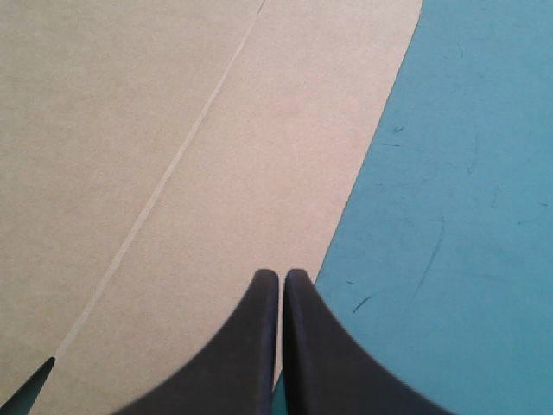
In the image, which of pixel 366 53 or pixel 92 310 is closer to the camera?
pixel 92 310

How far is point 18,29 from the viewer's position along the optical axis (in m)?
0.28

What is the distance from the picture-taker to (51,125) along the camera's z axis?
254mm

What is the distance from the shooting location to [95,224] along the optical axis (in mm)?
231

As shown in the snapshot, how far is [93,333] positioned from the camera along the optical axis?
20.9cm

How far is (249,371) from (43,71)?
26.3cm

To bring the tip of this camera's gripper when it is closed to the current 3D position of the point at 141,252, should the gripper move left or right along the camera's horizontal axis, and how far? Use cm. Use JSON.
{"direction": "left", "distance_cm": 7.2}

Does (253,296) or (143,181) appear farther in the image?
(143,181)

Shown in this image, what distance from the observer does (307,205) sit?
0.23 m

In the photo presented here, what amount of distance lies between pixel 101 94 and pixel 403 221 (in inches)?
7.60

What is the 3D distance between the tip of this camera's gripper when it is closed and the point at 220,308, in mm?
99

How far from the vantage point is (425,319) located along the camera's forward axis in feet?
0.69

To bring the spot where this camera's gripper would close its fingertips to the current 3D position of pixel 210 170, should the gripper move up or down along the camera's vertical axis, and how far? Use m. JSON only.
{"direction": "up", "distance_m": 0.042}

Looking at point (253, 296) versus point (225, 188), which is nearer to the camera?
point (253, 296)

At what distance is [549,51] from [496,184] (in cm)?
10.5

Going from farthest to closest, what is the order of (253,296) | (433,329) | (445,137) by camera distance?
(445,137)
(433,329)
(253,296)

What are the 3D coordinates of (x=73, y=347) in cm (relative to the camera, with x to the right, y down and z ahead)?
(-9.7, 7.7, 20.7)

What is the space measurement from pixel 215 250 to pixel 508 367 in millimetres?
152

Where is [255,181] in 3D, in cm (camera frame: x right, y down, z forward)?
(-1.1, -0.3, 24.0)

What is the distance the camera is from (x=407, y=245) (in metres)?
0.23

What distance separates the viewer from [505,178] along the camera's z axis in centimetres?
24.0

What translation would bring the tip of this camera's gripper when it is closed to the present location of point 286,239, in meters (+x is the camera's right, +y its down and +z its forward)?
(0.004, -0.005, 0.105)

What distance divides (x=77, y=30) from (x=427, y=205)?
9.63 inches

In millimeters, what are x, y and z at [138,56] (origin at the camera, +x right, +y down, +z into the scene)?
(-87, -83, 273)

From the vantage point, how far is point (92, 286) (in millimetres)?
218

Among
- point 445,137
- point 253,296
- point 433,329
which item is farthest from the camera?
point 445,137

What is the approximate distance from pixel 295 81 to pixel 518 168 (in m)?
0.14
